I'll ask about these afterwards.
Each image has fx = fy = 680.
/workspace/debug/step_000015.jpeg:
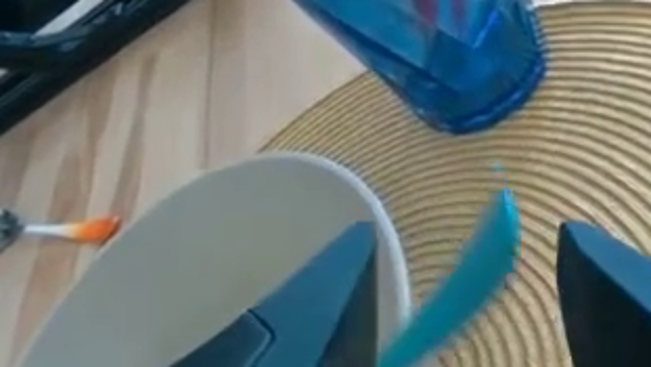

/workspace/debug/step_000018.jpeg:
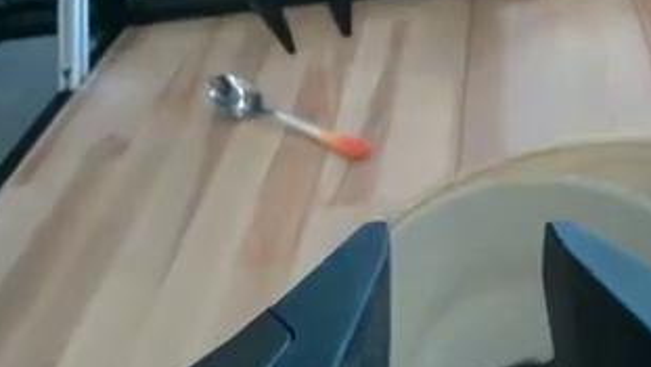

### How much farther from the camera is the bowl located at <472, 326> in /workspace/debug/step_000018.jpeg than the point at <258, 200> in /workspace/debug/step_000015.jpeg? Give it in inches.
4.0 inches

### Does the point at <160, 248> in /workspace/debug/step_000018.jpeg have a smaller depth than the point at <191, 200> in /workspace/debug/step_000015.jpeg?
No

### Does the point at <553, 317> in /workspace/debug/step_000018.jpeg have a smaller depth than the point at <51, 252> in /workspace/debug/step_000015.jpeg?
Yes

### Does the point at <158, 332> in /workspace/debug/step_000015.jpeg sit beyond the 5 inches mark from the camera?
Yes

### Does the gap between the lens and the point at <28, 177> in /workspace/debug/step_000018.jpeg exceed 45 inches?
No

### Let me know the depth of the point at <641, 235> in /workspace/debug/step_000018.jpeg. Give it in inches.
Roughly 12.3 inches

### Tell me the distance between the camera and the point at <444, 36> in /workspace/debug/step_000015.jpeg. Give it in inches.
Roughly 9.5 inches

